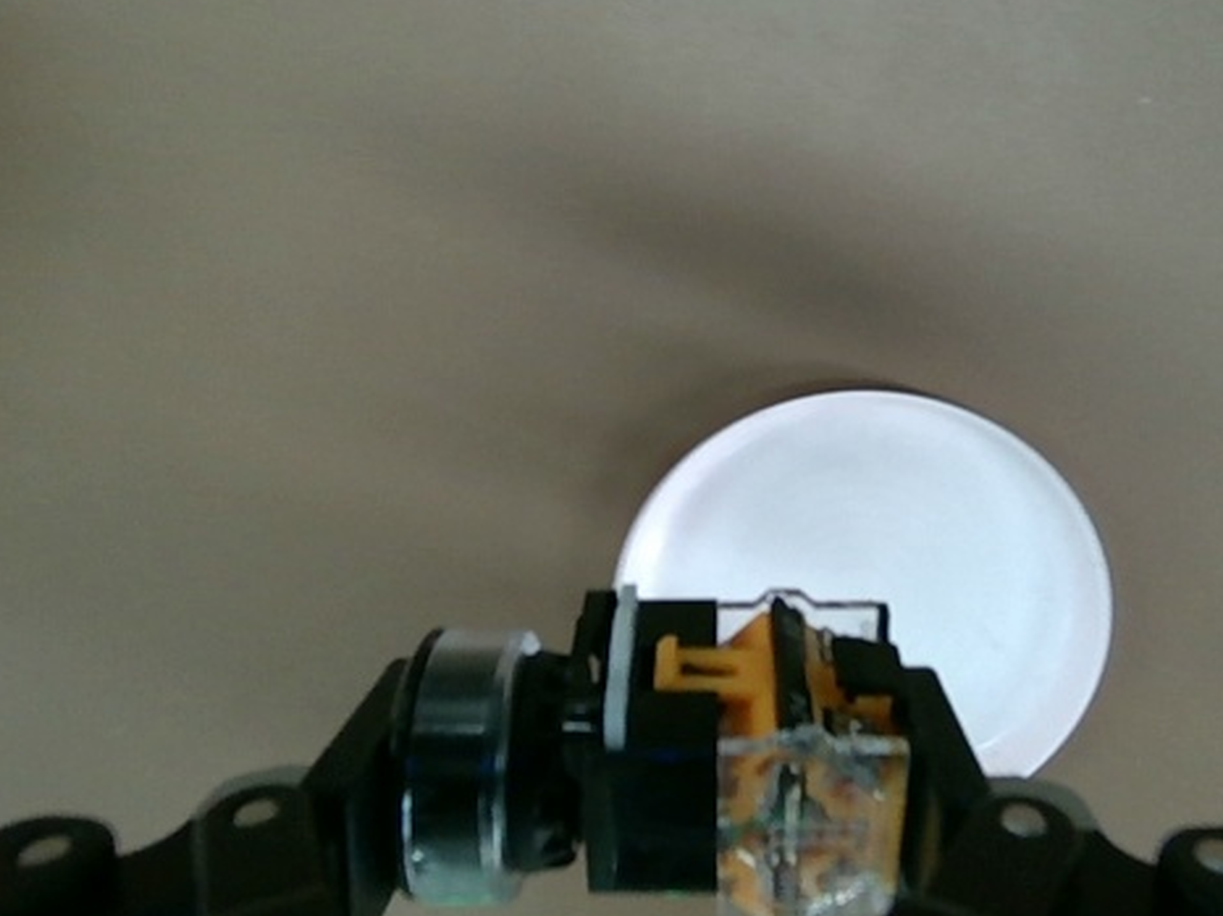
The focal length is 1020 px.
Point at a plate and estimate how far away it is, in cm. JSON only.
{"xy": [943, 534], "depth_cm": 38.9}
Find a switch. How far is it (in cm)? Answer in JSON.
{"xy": [746, 770], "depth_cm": 12.2}
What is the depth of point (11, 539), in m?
0.417
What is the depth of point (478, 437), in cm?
39.4
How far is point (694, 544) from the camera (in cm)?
39.6
